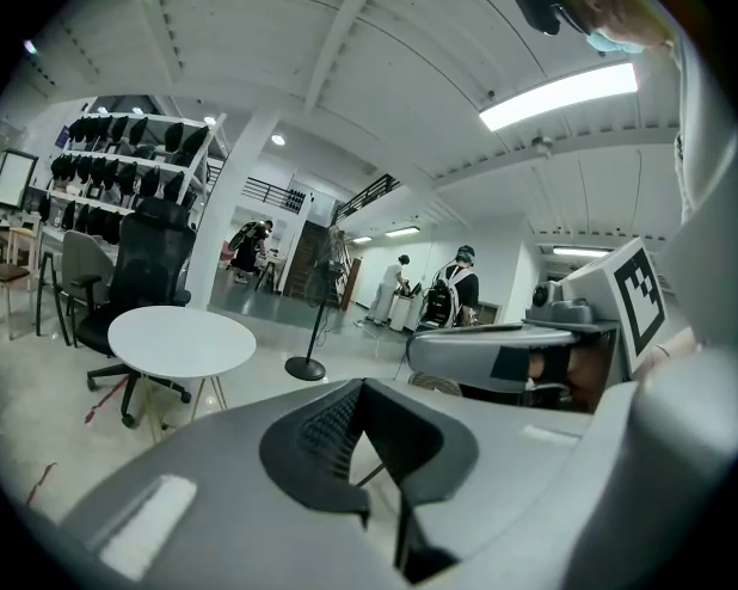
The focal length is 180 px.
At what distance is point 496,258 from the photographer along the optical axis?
103.90 inches

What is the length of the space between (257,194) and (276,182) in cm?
99.0

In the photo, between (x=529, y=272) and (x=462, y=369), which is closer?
(x=462, y=369)

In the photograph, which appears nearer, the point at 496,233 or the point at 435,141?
the point at 435,141

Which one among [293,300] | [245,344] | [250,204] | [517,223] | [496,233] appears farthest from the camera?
[250,204]

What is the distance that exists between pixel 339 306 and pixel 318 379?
2683 millimetres

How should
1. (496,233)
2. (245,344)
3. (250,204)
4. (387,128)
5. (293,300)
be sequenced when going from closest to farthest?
(245,344)
(387,128)
(496,233)
(293,300)
(250,204)

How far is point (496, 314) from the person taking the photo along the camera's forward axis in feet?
7.84

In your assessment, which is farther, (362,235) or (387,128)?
(362,235)

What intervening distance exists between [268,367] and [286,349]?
46.8 cm

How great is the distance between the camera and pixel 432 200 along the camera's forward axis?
2.64 metres

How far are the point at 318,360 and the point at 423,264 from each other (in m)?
3.20

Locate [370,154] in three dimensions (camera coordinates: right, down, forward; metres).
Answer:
(0.033, -1.850, 2.011)

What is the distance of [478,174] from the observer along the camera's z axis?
5.760 ft

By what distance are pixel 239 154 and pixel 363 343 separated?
269.3cm

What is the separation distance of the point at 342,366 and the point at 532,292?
3.74m

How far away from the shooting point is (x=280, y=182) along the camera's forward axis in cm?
627.7

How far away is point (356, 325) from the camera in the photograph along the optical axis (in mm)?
3096

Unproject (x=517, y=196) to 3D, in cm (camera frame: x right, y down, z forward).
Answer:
(216.5, -141.8, 199.0)

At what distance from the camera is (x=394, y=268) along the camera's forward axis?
385.4cm

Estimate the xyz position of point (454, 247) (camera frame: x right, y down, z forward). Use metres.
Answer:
(1.751, -0.963, 3.435)

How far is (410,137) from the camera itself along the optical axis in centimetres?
176.8

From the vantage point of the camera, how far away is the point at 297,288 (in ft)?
12.44
